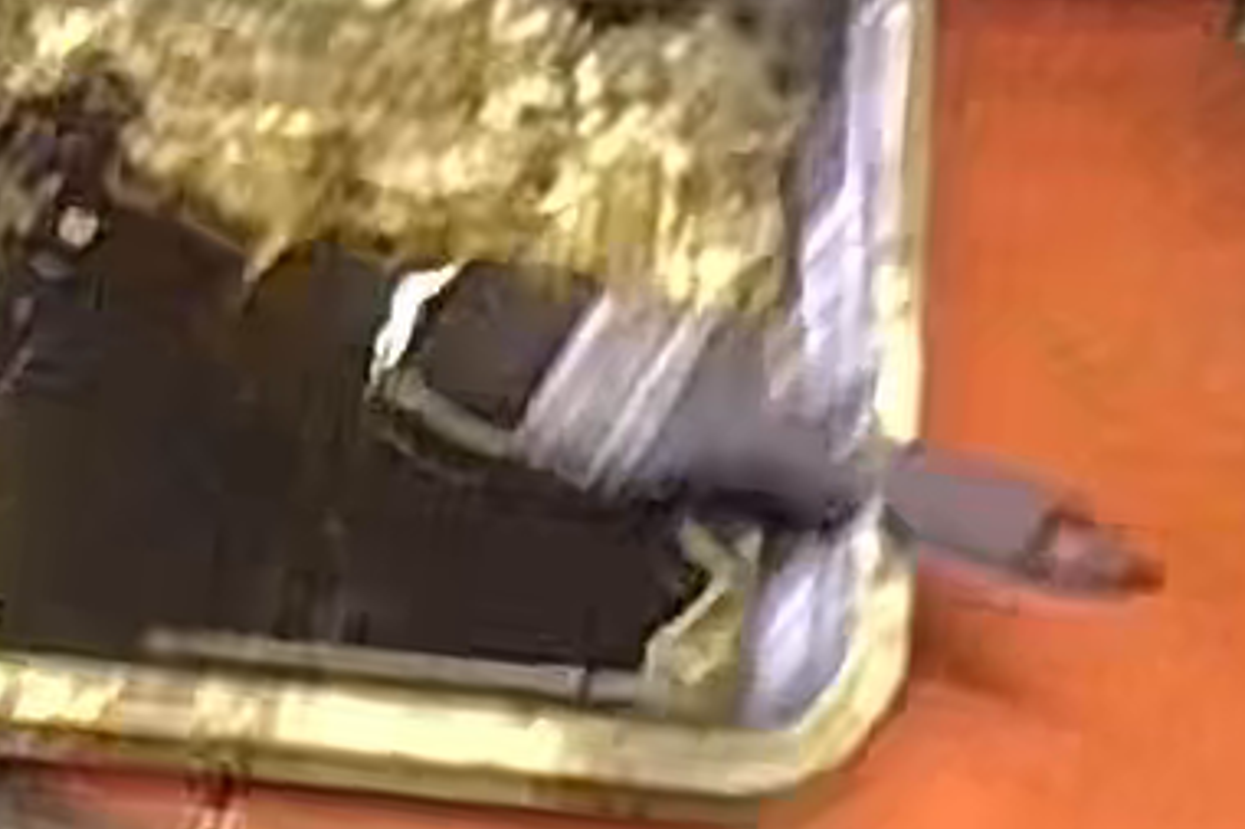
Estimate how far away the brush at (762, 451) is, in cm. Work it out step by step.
Opposite edges: (369, 376), (1155, 570)
True size across the line of sight ≈ 19.6 cm
Size in pixels = √((1155 − 369)² + (570 − 376)²) = 810 px
Focal length ≈ 2550 px
Distance = focal length × true size ÷ size in pixels = 2550 × 19.6 ÷ 810 = 61.7 cm
